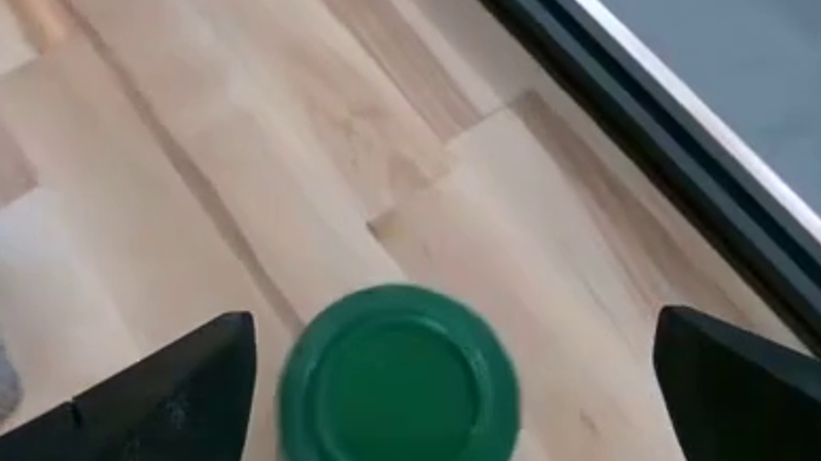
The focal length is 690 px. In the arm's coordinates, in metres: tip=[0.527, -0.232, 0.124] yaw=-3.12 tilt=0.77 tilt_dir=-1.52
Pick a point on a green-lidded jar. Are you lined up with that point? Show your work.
Green-lidded jar: at (400, 409)
Going straight down, the gripper lands at: (468, 373)
Error right in the image ≈ -0.012 m
Error up in the image ≈ -0.006 m
Image right, in the arm's axes = (cos(yaw), sin(yaw)) = (cos(-3.12), sin(-3.12)) = (-1.000, -0.022)
Image up, in the arm's axes = (-sin(yaw), cos(yaw)) = (0.022, -1.000)
Move = error right × image right + error up × image up = -0.012 × (-1.000, -0.022) + (-0.006) × (0.022, -1.000) = (0.012, 0.006) m
Goal = tip + move = (0.527, -0.232) + (0.012, 0.006) = (0.539, -0.226) m
Distance to move = √(0.012² + 0.006²) = 0.013 m
Lined up (within 0.02 m)? 0.013 < 0.02, so yes
